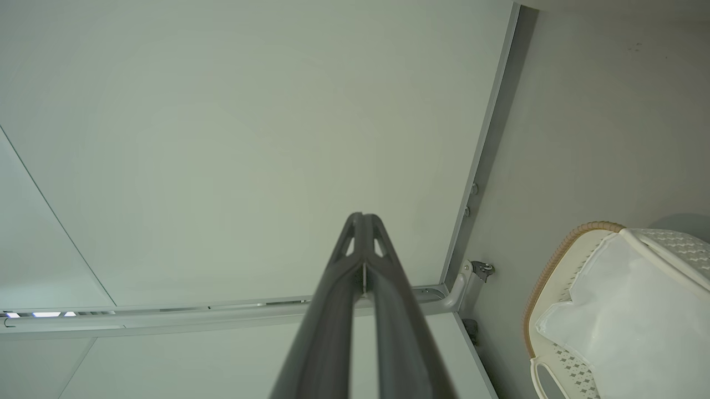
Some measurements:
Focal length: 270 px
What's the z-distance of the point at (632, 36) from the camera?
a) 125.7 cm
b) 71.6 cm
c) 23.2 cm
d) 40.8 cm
d
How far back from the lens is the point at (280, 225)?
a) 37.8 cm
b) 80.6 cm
b
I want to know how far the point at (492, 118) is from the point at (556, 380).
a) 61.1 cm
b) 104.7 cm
a
